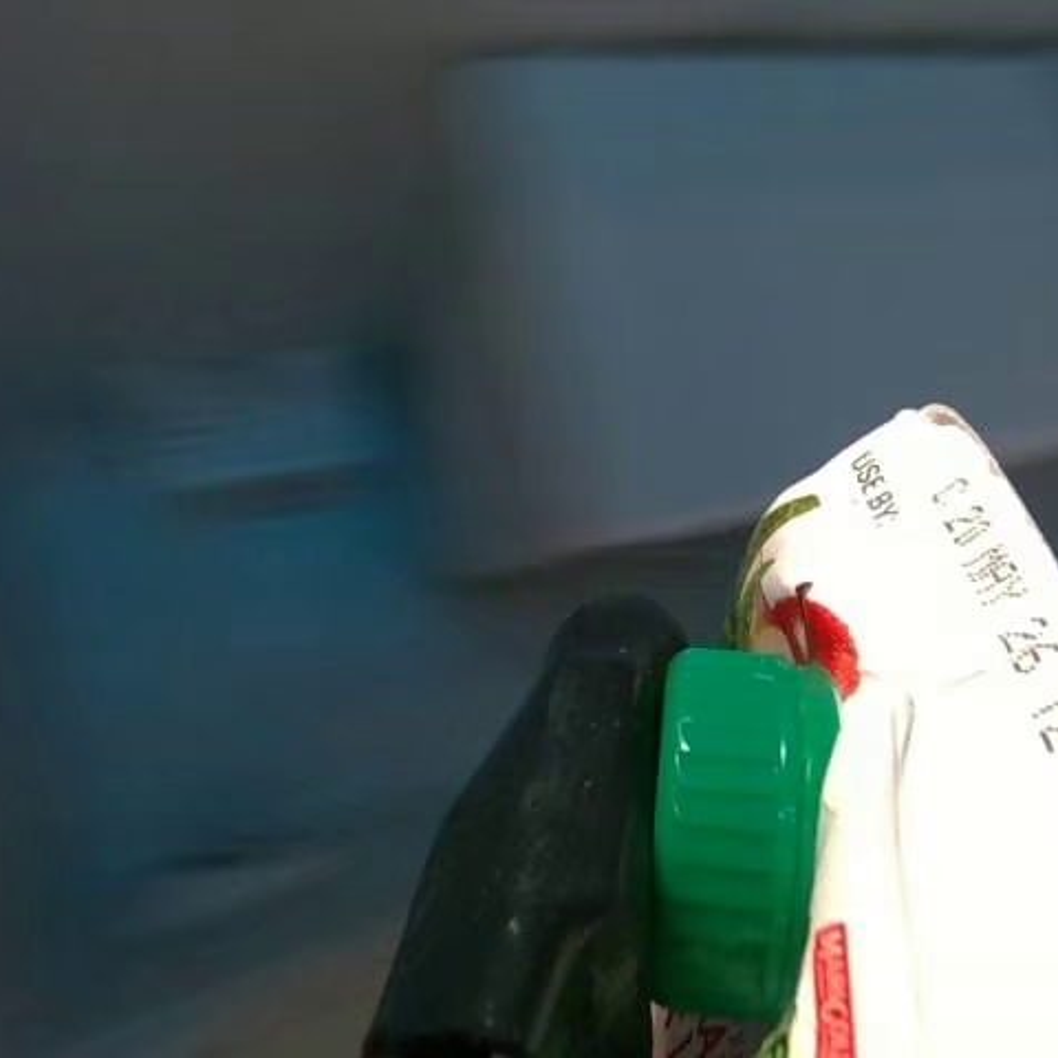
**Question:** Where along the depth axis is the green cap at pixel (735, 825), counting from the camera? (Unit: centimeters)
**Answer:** about 6.4 centimeters

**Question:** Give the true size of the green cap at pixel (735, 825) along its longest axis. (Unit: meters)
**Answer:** about 0.027 meters

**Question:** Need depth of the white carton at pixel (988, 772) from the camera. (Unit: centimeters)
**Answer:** about 6.4 centimeters

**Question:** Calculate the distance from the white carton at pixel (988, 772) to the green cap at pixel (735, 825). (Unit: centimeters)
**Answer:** about 1.9 centimeters

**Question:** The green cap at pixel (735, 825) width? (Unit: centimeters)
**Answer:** about 1.2 centimeters

